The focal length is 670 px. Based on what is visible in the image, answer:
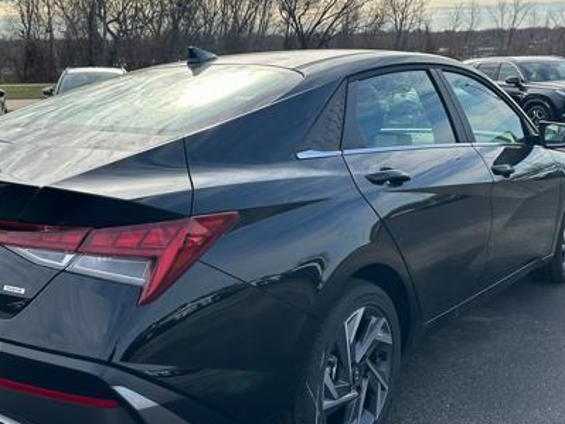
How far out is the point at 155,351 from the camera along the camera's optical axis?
191 cm

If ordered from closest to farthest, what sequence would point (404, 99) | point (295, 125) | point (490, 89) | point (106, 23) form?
point (295, 125) < point (404, 99) < point (490, 89) < point (106, 23)

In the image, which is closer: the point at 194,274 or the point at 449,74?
the point at 194,274

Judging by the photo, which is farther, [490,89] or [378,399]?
[490,89]

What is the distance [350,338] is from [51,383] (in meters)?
1.22

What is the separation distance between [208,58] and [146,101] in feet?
2.04

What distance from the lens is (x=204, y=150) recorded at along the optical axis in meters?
2.31

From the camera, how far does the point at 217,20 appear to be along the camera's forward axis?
193 feet

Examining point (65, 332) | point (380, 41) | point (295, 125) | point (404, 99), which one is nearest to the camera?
point (65, 332)

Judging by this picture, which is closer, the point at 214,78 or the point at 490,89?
the point at 214,78

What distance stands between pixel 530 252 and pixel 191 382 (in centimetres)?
297

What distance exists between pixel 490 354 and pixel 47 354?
110 inches

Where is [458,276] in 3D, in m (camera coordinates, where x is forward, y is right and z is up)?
(3.42, 0.87, -0.32)

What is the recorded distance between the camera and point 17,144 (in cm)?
246

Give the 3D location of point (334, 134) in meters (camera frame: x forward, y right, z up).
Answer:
(2.76, 0.21, 0.31)

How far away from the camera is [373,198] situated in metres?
2.75

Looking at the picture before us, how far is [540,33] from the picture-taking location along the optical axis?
57517 mm

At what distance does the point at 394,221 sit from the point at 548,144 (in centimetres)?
222

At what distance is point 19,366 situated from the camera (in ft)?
6.35

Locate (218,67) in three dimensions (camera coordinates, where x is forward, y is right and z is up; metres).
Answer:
(3.26, -0.31, 0.70)

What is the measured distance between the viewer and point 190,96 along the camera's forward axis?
286 cm

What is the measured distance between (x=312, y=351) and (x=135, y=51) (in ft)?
157

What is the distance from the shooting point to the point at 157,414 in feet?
6.36
